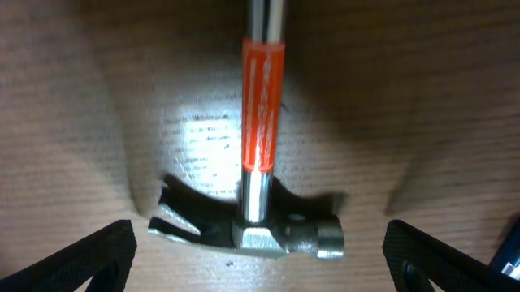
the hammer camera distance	8.8 centimeters
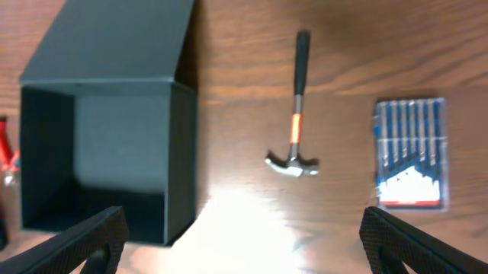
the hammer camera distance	31.8 centimeters
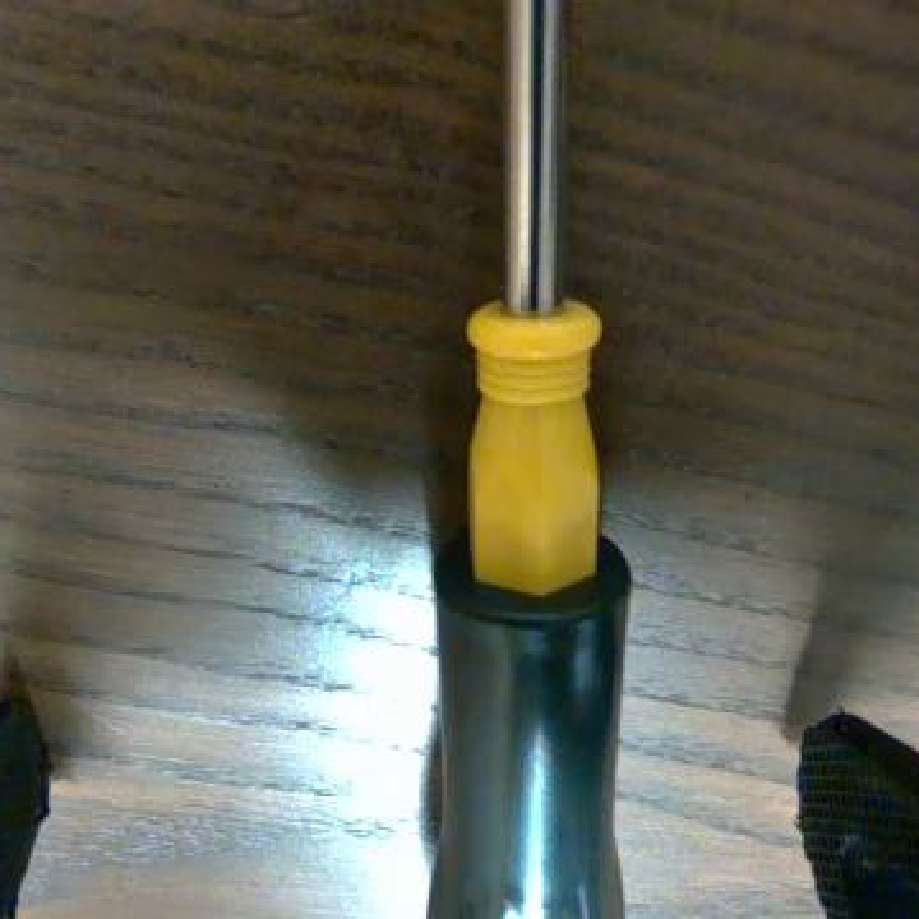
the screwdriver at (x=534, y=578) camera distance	7.3 centimeters
